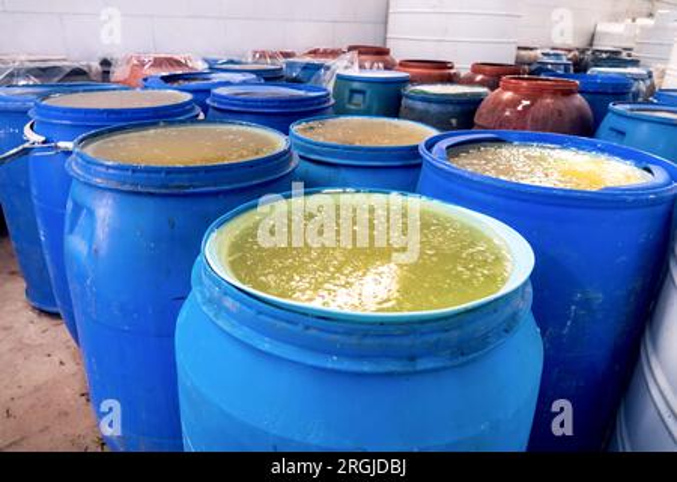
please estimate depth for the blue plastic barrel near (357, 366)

Around 102.5 centimetres.

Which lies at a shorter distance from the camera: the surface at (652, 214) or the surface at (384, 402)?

The surface at (384, 402).

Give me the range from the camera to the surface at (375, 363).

Around 102.7 centimetres.

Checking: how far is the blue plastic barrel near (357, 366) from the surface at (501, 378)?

Around 25.7 centimetres.

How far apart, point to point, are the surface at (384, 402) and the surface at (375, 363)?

Around 6.6 centimetres.

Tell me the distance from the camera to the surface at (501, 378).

Around 111.4 centimetres.

